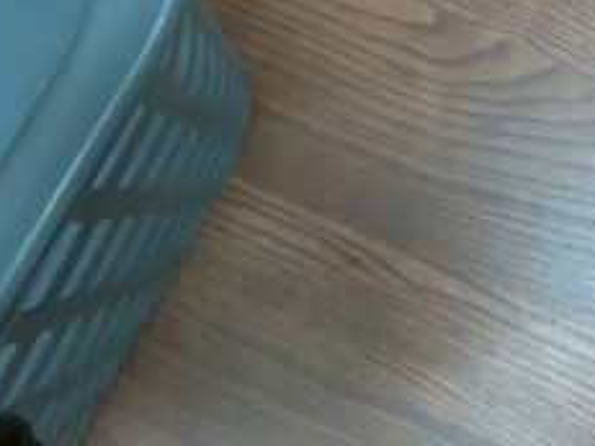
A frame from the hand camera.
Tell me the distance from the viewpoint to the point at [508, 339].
It's about 16.7 inches away.
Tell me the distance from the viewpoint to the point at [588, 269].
It's about 16.4 inches away.
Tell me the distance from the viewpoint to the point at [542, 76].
It's about 16.6 inches away.
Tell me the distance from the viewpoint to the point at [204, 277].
It's about 17.9 inches away.
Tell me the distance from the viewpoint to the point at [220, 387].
It's about 17.8 inches away.
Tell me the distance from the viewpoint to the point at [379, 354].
It's about 17.2 inches away.
